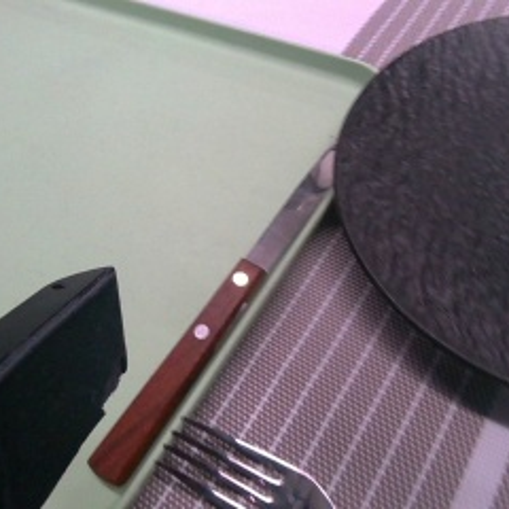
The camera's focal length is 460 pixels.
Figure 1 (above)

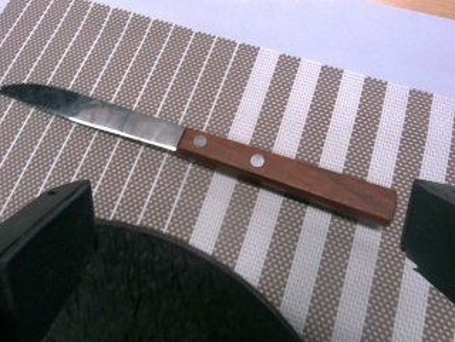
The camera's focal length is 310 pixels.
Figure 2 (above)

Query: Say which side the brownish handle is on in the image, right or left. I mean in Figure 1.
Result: Left.
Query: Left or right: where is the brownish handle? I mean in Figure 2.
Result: Right.
